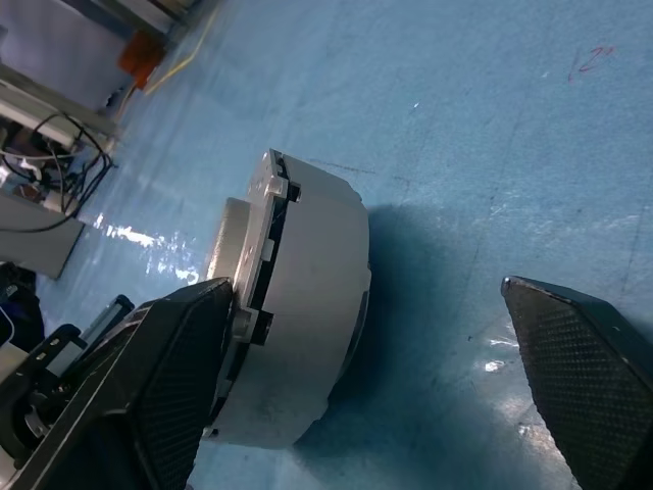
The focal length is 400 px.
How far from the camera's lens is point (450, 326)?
4.59 inches

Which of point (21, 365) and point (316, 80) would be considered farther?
point (316, 80)

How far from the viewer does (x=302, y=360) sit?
0.343 feet

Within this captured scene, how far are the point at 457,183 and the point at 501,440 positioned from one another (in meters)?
0.080

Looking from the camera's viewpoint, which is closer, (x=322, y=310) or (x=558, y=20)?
(x=322, y=310)

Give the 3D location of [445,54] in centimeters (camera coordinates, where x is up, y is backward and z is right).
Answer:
(8.1, -17.0, 5.3)

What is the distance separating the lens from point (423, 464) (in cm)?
10.6

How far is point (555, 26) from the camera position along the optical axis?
0.434 feet

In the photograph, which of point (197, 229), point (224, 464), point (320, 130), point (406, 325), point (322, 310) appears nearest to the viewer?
point (322, 310)

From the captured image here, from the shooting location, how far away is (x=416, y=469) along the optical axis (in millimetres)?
107

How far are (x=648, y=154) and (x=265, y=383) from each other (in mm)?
110

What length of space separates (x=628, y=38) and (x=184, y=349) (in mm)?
141

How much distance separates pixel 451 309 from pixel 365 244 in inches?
1.29

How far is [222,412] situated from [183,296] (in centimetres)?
3.9

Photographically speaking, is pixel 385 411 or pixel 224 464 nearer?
pixel 385 411

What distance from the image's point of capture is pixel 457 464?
0.100 meters

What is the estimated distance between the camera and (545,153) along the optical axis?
117 millimetres

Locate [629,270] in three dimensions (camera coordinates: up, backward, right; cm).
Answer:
(-0.6, -9.2, 7.1)

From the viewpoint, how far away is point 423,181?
149mm

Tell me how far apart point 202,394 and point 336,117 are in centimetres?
17.6

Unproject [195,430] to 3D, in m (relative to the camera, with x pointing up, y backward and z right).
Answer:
(-0.036, -0.077, -0.024)

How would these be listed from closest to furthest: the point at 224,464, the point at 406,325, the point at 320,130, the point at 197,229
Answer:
1. the point at 406,325
2. the point at 224,464
3. the point at 320,130
4. the point at 197,229

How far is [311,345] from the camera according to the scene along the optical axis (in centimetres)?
10.4
